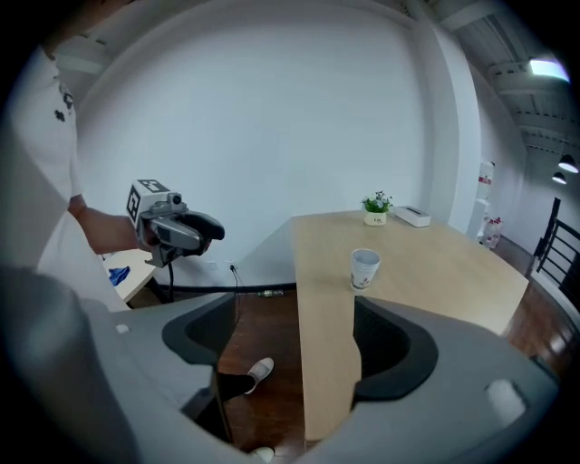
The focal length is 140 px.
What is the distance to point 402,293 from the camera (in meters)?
0.311

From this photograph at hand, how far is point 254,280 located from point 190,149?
1.187 metres

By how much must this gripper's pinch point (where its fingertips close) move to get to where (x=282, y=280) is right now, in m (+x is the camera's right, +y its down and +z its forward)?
(-0.072, 0.402, 1.095)

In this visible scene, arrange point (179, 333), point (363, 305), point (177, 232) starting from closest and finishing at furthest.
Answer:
point (179, 333) < point (363, 305) < point (177, 232)

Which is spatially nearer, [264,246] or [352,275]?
[352,275]

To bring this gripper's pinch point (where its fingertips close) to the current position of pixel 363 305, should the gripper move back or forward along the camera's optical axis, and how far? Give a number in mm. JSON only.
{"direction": "back", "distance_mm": 41}

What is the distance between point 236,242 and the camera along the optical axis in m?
1.042

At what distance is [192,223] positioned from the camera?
22.5 centimetres

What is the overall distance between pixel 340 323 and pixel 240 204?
0.900m

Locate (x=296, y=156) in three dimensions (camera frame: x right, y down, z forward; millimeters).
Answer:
(38, -480, 818)

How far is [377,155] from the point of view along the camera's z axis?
809mm

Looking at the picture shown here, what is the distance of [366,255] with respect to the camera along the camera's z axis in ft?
1.153

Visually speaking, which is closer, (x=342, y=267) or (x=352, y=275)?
(x=352, y=275)

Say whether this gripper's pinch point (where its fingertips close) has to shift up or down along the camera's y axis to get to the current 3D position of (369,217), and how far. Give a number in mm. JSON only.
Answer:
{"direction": "up", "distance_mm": 130}

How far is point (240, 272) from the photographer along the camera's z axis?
1.159m

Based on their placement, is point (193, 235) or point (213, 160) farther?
point (213, 160)

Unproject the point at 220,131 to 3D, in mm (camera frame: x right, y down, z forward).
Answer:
(-464, -653, 728)

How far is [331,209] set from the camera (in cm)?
96.4

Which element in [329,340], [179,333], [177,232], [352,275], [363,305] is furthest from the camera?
[352,275]

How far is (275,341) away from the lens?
83.2cm

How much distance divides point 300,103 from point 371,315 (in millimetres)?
1052

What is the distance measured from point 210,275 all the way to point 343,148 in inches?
60.80

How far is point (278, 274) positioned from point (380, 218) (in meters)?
0.901

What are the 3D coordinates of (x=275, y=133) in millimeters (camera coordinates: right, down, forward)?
(-101, -614, 757)

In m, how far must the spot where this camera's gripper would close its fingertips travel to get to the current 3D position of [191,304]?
0.069

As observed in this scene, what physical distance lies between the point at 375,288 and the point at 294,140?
35.08 inches

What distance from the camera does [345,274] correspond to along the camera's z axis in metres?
0.421
